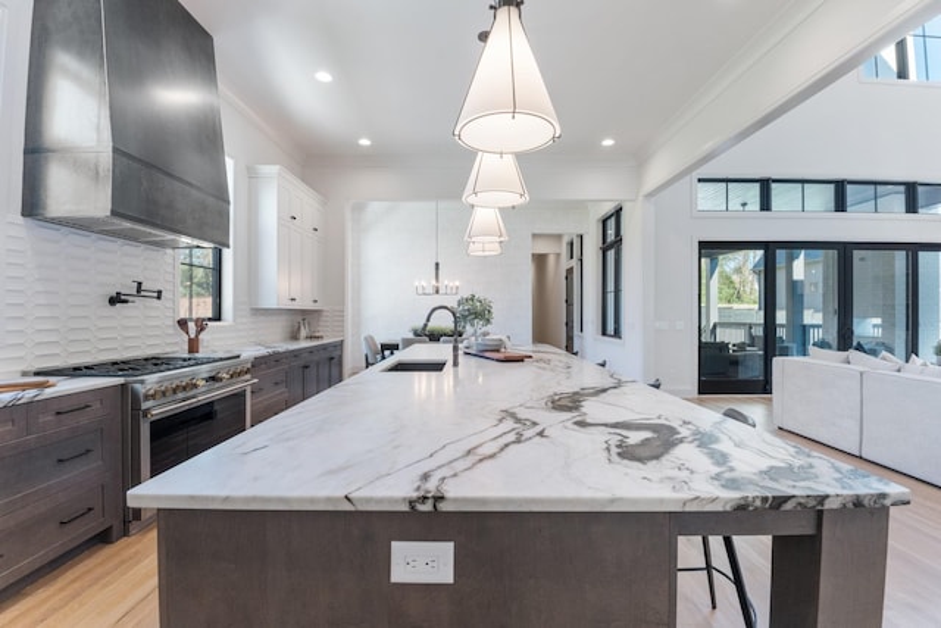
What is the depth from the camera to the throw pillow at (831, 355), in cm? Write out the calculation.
Edge pixels: (808, 351), (849, 359)
Physical size across the view ≈ 39.3 cm
Apparent size = √((849 - 808)² + (359 - 351)²) = 42 px
Focal length ≈ 450 px
Depth = focal length · physical size / apparent size = 450 · 39.3 / 42 = 421.1 cm
